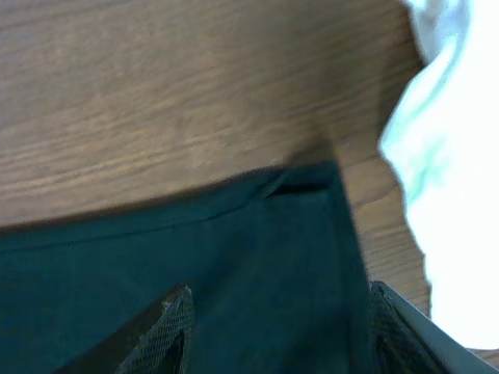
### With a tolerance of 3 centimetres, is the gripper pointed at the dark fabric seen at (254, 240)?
no

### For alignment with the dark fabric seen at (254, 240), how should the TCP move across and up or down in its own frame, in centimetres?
left 1.7 centimetres, then down 5.2 centimetres

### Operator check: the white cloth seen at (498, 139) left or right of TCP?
right

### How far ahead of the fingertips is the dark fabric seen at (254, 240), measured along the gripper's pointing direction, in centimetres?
about 11.2 centimetres

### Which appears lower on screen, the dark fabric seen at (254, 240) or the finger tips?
the finger tips

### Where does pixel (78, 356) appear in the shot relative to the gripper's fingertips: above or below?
below

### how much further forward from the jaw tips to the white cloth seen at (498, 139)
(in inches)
about 3.9 inches

